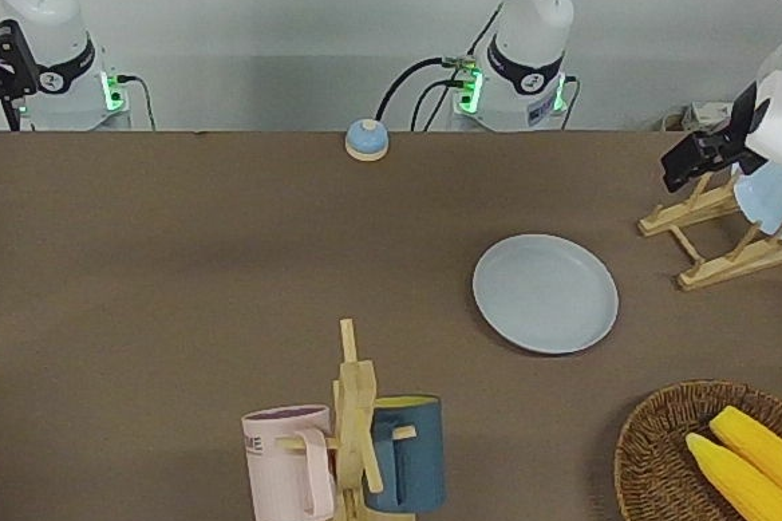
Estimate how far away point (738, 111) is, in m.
0.78
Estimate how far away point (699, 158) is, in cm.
79.8
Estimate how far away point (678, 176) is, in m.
0.83
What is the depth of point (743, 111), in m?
0.77
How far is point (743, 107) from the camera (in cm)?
76.9
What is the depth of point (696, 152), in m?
0.80
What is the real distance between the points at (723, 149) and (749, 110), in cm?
5.0
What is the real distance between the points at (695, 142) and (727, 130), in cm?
3.1
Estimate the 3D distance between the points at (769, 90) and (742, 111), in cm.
6.0
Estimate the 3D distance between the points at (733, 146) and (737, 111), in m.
0.04
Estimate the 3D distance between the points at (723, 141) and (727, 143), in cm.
0.5
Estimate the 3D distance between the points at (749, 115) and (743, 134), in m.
0.02
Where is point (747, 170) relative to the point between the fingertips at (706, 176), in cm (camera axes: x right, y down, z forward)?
4.4, -0.6, -0.2
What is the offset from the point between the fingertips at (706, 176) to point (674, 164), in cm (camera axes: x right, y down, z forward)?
-6.2, -0.5, -5.9
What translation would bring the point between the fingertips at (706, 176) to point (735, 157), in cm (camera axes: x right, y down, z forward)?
-1.4, -0.7, -8.7
